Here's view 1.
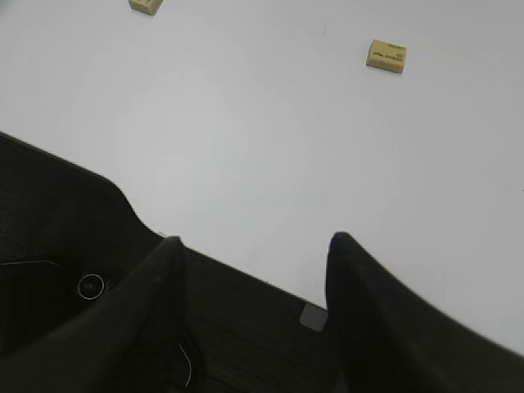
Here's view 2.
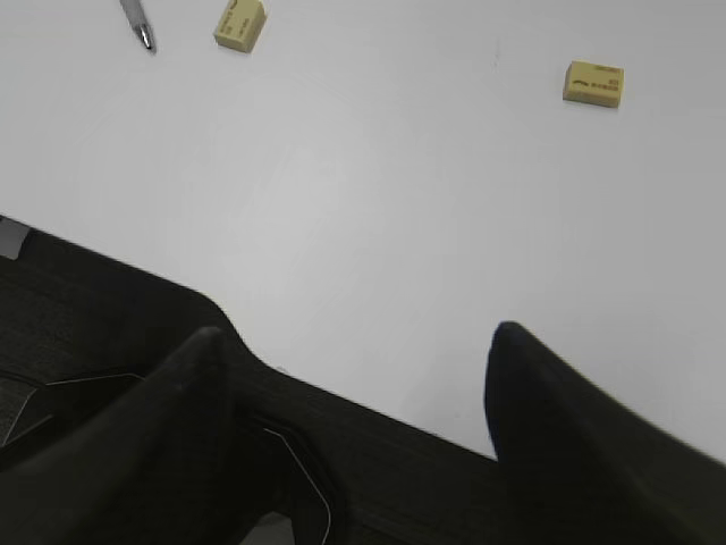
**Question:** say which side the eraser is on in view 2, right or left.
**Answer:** Right

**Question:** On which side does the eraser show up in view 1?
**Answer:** Right

